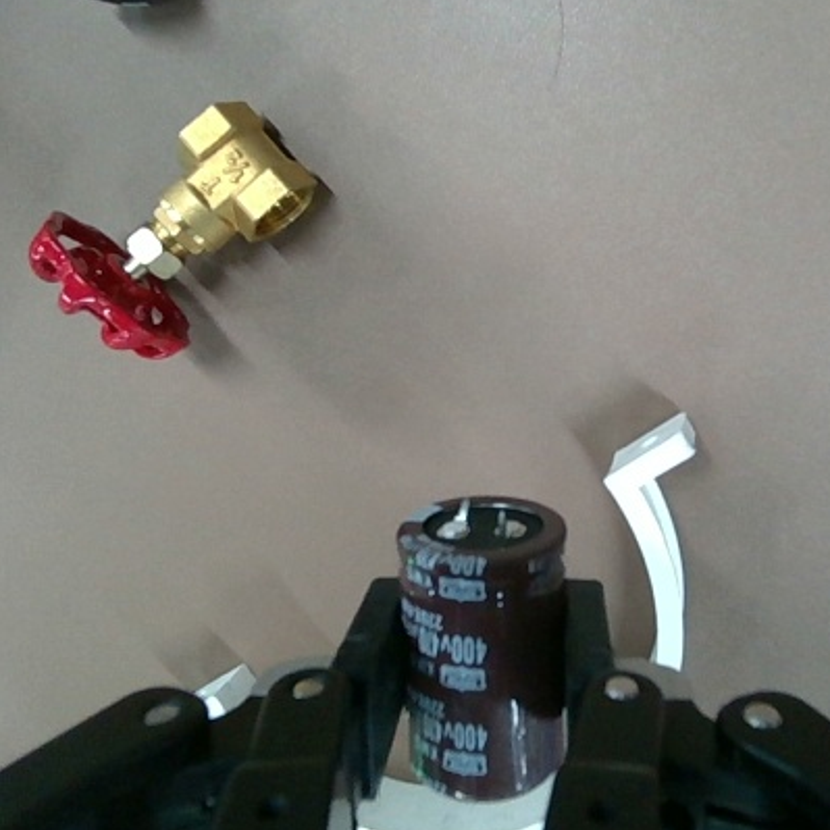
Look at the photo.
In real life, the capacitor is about 5 centimetres long.
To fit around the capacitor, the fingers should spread 3 centimetres.
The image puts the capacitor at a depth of 13 centimetres.
